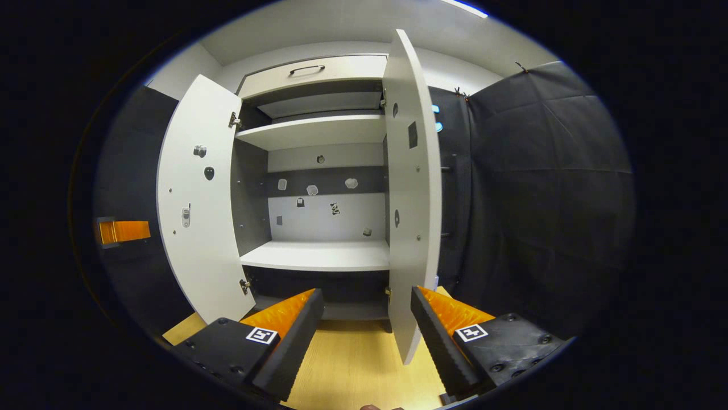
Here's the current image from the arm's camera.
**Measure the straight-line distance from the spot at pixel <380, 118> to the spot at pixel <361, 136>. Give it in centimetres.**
16.2 centimetres.

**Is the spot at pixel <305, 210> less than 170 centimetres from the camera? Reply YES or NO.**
YES.

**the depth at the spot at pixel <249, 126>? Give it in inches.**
19.9 inches.

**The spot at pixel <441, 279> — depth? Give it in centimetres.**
100.4 centimetres.

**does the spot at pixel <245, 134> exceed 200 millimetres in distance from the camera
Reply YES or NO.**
YES.

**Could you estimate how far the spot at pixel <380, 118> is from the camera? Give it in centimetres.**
45.4 centimetres.

